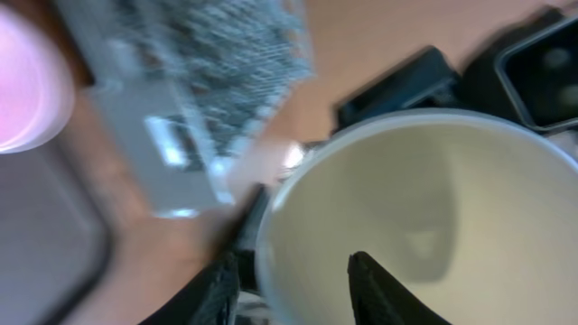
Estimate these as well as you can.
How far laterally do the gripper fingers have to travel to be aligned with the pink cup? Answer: To line the gripper up with the pink cup, it needs to move 6 inches left.
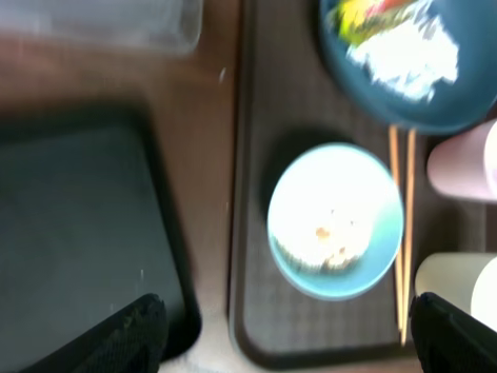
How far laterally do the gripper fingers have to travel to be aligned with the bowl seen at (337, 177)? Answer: To line the gripper up with the bowl seen at (337, 177), it needs to move 2 inches right.
